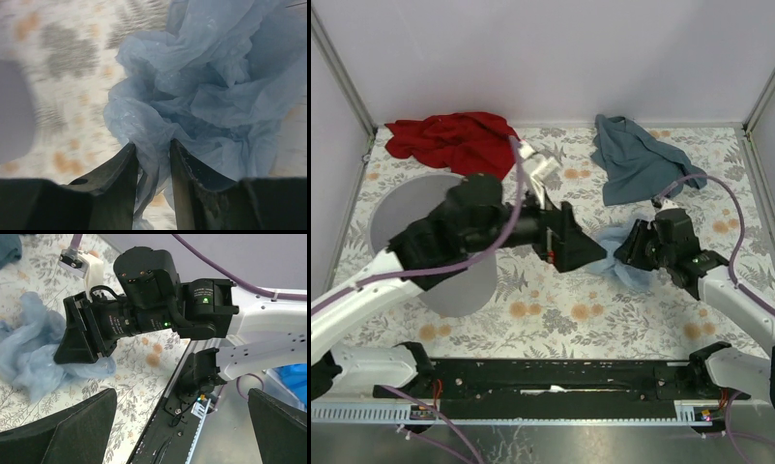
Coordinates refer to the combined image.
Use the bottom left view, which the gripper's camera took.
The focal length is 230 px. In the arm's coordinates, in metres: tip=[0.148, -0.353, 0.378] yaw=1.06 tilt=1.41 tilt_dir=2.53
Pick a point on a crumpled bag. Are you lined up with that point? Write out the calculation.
Crumpled bag: at (23, 351)
Spot straight below the gripper: (78, 451)
Offset right in the image ≈ -0.129 m
Offset up in the image ≈ 0.138 m
Image right, in the arm's axes = (cos(yaw), sin(yaw)) = (cos(1.06), sin(1.06)) = (0.489, 0.872)
Image up, in the arm's axes = (-sin(yaw), cos(yaw)) = (-0.872, 0.489)
Move = offset right × image right + offset up × image up = -0.129 × (0.489, 0.872) + 0.138 × (-0.872, 0.489) = (-0.183, -0.045) m
Goal = tip + move = (0.148, -0.353) + (-0.183, -0.045) = (-0.035, -0.398) m
Distance to move = √((-0.183)² + (-0.045)²) = 0.188 m
Lined up (within 0.02 m)? 0.188 ≥ 0.02, so no
